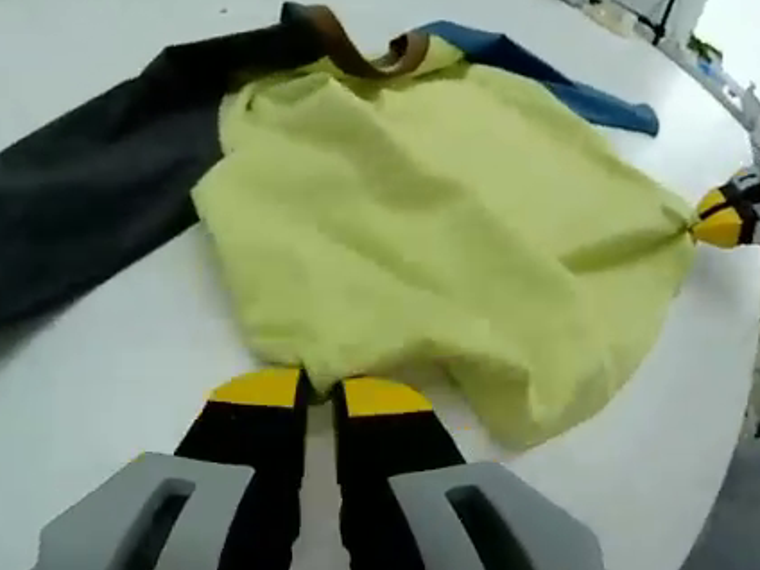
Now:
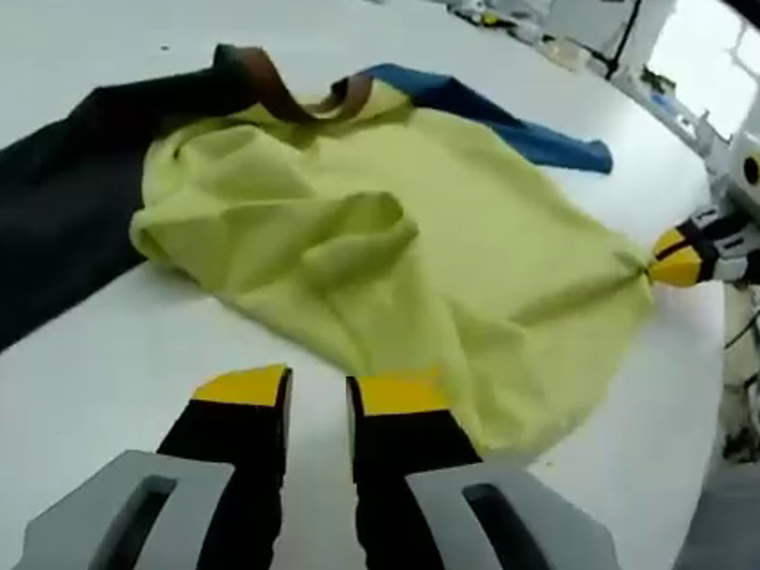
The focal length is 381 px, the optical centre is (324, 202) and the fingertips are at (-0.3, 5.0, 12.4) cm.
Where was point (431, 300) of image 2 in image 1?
[485, 248]
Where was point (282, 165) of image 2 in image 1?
[350, 115]
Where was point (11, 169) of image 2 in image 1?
[85, 126]
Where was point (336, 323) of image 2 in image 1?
[393, 272]
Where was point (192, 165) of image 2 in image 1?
[264, 116]
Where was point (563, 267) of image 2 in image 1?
[612, 219]
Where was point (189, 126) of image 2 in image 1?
[259, 80]
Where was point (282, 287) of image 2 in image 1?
[344, 233]
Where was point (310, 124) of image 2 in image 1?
[373, 78]
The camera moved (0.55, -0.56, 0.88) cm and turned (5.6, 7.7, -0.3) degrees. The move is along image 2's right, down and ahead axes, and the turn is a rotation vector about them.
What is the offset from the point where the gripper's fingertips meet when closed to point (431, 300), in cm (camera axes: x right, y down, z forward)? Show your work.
Match in image 1: (485, 248)
Lens distortion: too large to triangulate
Depth by eye ≈ 15.3 cm
Right of the camera ≈ 4.5 cm
Down from the camera ≈ 4.1 cm
Offset = (right, down, depth) - fingertips = (4.5, 4.1, 15.3) - (-0.3, 5.0, 12.4) = (4.8, -0.9, 2.9) cm
Between the fingers? no
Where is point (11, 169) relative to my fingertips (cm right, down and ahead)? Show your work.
Match in image 1: (85, 126)
Lens distortion: too large to triangulate
Depth by eye ≈ 16.4 cm
Right of the camera ≈ -18.1 cm
Down from the camera ≈ -1.9 cm
Offset = (right, down, depth) - fingertips = (-18.1, -1.9, 16.4) - (-0.3, 5.0, 12.4) = (-17.8, -6.9, 4.0) cm
Between the fingers? no
